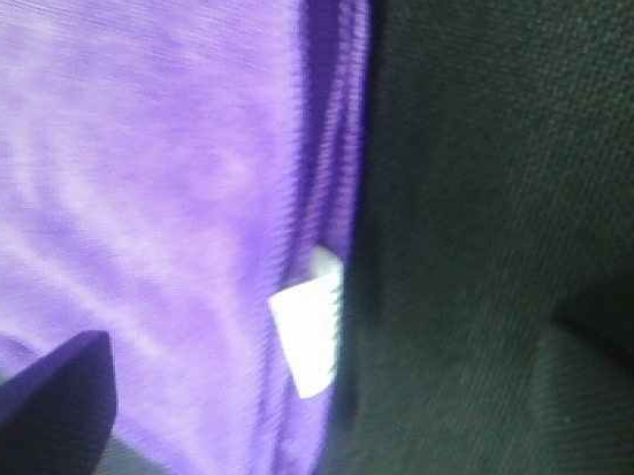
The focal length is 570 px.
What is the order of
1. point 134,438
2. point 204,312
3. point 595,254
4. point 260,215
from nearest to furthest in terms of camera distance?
point 595,254 < point 260,215 < point 204,312 < point 134,438

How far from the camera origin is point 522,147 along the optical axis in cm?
10.5

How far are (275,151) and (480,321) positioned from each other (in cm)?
5.5

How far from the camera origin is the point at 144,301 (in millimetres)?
162

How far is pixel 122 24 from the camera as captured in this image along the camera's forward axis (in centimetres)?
13.2

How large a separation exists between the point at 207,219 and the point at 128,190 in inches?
1.07

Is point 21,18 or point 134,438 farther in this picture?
point 134,438

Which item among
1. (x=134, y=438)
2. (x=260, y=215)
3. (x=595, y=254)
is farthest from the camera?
(x=134, y=438)

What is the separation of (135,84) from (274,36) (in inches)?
1.75

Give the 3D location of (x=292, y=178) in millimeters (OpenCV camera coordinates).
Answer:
(-5, -12, 117)

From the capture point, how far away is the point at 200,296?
14.8 centimetres

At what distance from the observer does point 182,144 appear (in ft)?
0.44

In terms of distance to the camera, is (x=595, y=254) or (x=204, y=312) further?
(x=204, y=312)

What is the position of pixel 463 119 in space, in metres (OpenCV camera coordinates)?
(0.028, -0.022, 0.108)

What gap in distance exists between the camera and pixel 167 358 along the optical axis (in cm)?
16.6

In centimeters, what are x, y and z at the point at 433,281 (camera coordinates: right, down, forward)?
(2.5, 0.9, 12.3)

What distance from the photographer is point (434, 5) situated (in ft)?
0.34

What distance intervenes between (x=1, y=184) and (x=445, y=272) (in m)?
0.14

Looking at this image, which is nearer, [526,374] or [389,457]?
[526,374]

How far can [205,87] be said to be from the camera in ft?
0.41

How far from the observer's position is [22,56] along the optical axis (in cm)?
15.3

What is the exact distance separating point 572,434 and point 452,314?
0.03m
